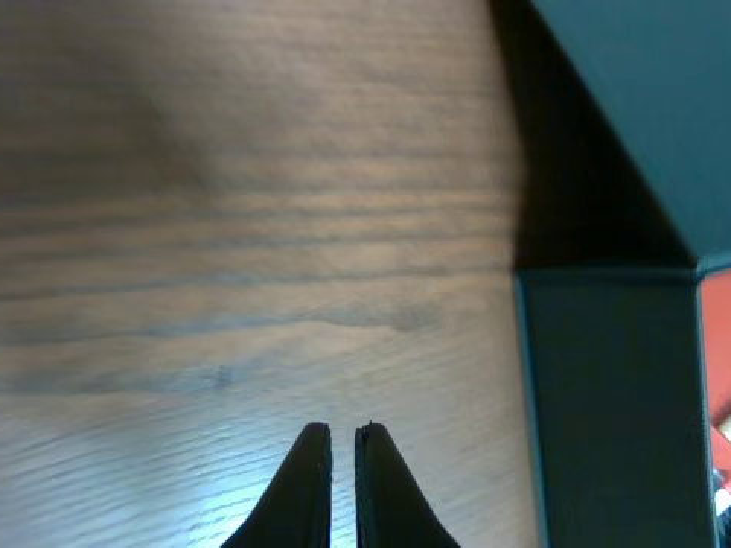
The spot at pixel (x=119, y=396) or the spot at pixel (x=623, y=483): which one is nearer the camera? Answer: The spot at pixel (x=119, y=396)
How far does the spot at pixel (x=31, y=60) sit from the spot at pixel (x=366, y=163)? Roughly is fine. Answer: 12 centimeters
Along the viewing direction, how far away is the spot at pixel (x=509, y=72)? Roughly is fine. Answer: 23 centimeters
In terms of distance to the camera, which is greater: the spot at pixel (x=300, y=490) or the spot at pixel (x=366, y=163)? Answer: The spot at pixel (x=366, y=163)
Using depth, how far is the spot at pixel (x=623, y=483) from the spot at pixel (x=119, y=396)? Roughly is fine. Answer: 18 centimeters
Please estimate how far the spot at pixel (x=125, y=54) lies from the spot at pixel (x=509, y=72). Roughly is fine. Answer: 16 centimeters
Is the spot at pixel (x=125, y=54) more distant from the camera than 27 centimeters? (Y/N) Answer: N
